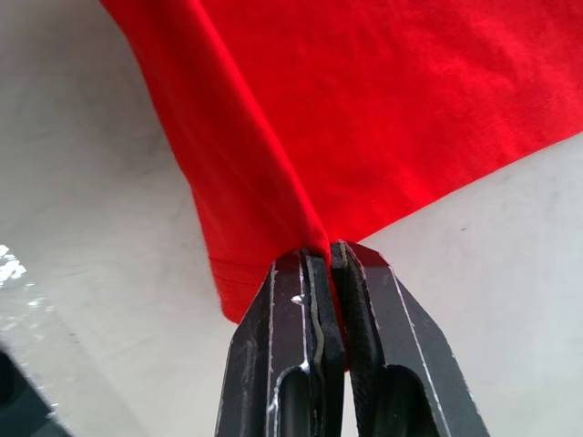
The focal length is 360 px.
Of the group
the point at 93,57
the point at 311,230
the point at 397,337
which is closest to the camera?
the point at 397,337

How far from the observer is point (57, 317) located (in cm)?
13.4

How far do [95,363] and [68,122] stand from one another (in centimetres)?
9.2

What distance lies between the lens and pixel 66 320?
0.441 feet

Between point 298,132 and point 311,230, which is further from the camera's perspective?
point 298,132

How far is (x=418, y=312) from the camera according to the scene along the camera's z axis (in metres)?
0.067

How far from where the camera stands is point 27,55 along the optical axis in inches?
4.77

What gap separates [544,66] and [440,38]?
0.157 feet

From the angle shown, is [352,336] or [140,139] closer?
[352,336]

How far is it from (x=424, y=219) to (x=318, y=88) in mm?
66

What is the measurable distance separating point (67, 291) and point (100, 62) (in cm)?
8.5

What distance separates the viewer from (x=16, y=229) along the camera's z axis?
128 millimetres

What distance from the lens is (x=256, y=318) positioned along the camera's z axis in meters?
0.067

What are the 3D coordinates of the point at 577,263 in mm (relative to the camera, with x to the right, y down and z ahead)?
(125, 20, 153)

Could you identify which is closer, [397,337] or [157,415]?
[397,337]

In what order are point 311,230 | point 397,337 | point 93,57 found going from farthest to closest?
point 93,57, point 311,230, point 397,337

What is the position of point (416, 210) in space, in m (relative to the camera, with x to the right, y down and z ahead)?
(0.050, -0.003, 0.141)

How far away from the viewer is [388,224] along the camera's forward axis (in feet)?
0.454

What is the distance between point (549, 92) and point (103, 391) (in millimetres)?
220

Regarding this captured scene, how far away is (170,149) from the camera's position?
129 millimetres

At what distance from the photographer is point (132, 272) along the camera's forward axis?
0.134 metres

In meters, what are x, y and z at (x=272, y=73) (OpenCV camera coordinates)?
(-0.007, -0.052, 0.128)

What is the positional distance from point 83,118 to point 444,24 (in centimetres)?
14.1
